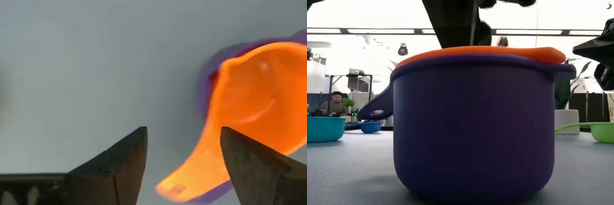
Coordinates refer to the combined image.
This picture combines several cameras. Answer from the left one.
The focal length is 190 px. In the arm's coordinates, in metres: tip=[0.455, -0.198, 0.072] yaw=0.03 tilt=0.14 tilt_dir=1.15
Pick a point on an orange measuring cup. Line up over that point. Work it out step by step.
Orange measuring cup: at (270, 100)
Spot straight below the gripper: (173, 105)
Gap right in the picture ≈ 0.086 m
Gap up in the picture ≈ 0.006 m
Picture right, in the arm's axes = (cos(yaw), sin(yaw)) = (cos(0.03), sin(0.03)) = (1.000, 0.030)
Picture up, in the arm's axes = (-sin(yaw), cos(yaw)) = (-0.030, 1.000)
Move = gap right · picture right + gap up · picture up = 0.086 · (1.000, 0.030) + 0.006 · (-0.030, 1.000) = (0.086, 0.009) m
Goal = tip + move = (0.455, -0.198) + (0.086, 0.009) = (0.541, -0.189) m
Length of the move = √(0.086² + 0.009²) = 0.086 m
Lined up before the move (within 0.02 m)? 0.086 ≥ 0.02, so no
